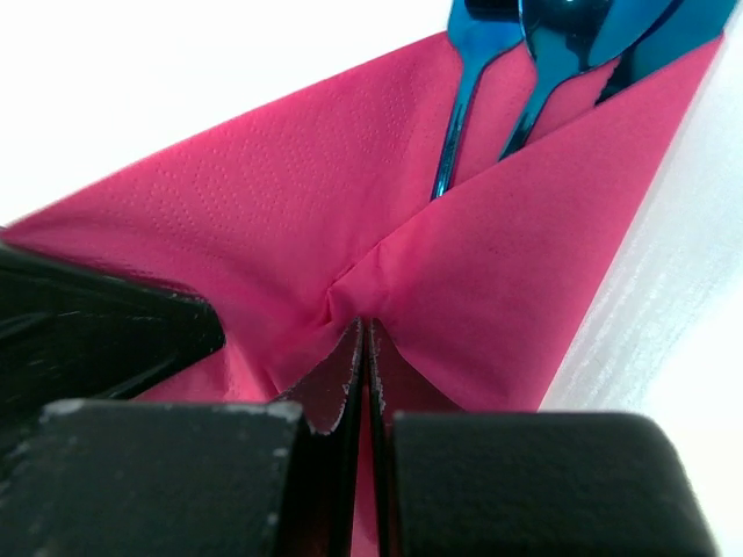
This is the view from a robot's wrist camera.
How deep is the utensil handles @ (499, 81) relative to the fingertips, in the gripper's pointing direction, in centimetres? Number only.

4.1

Sideways, where's the napkin @ (279, 221) compared to the fingertips, in centimetres? Number only. Use signs: + is right.

-2.6

What distance separates the napkin @ (279, 221) from the camera, in centimetres? Number only.

13.7

Is it a move to the right to line the TCP up with the utensil handles @ (499, 81)? (yes/no)

Yes.

